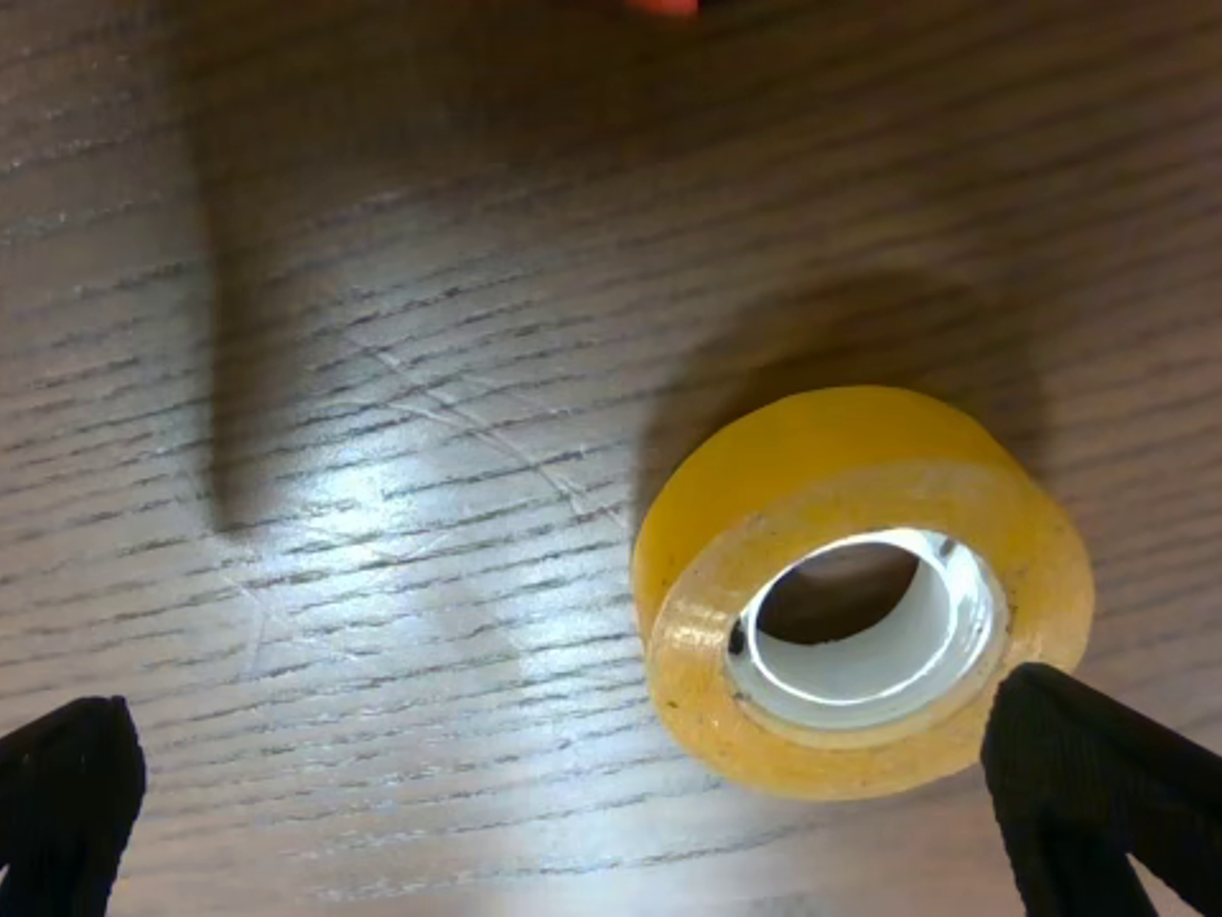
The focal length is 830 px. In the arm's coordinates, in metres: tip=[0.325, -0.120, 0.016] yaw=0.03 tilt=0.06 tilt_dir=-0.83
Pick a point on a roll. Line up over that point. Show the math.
Roll: pixel (864, 592)
Where the gripper would land: (525, 599)
Gap right in the image ≈ 0.049 m
Gap up in the image ≈ 0.002 m
Image right, in the arm's axes = (cos(yaw), sin(yaw)) = (cos(0.03), sin(0.03)) = (1.000, 0.030)
Image up, in the arm's axes = (-sin(yaw), cos(yaw)) = (-0.030, 1.000)
Move = gap right · image right + gap up · image up = 0.049 · (1.000, 0.030) + 0.002 · (-0.030, 1.000) = (0.049, 0.003) m
Target = tip + move = (0.325, -0.120) + (0.049, 0.003) = (0.374, -0.117) m
Length of the move = √(0.049² + 0.003²) = 0.049 m
Lined up to begin with (within 0.02 m)? 0.049 ≥ 0.02, so no
